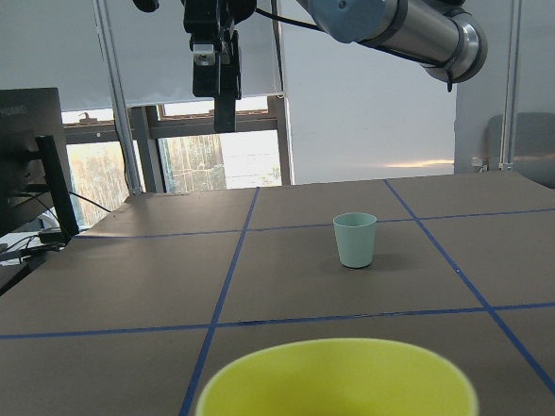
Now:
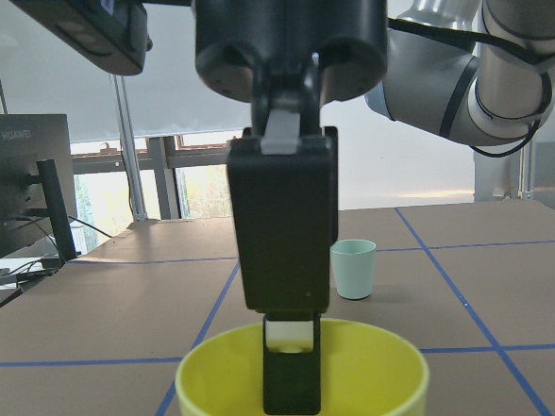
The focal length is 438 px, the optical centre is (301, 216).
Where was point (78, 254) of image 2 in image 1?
[80, 228]
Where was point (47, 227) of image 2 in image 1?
[48, 202]
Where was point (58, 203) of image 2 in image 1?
[58, 178]
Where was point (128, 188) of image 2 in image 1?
[122, 160]
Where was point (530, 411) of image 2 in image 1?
[519, 361]
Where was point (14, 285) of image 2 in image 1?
[17, 260]
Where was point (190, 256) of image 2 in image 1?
[193, 229]
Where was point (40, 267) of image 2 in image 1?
[38, 242]
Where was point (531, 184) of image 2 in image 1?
[512, 155]
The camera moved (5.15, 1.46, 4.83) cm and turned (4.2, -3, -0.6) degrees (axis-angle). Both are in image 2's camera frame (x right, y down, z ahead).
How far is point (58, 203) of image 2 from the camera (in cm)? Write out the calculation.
In image 1: (58, 178)
Lens distortion: small
Corrected for the turn = (58, 178) rotated by (-4.2, 3, 0.6) degrees = (88, 208)
Shift in x = 88 - 58 = 30 px
Pixels from centre = 88 - 301 = -213 px
Depth = (focal length × move right - pixels from centre × move ahead) / shift = (438 × 5.15 - (-213) × 4.83) / 30 = (2255.7 - (-1028.79)) / 30 = 3284.49 / 30 = 109.5 cm
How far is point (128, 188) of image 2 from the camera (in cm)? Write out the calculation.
In image 1: (122, 160)
Lens distortion: small
Corrected for the turn = (122, 160) rotated by (-4.2, 3, 0.6) degrees = (150, 191)
Shift in x = 150 - 128 = 22 px
Pixels from centre = 150 - 301 = -151 px
Depth = (focal length × move right - pixels from centre × move ahead) / shift = (438 × 5.15 - (-151) × 4.83) / 22 = (2255.7 - (-729.33)) / 22 = 2985.03 / 22 = 135.7 cm
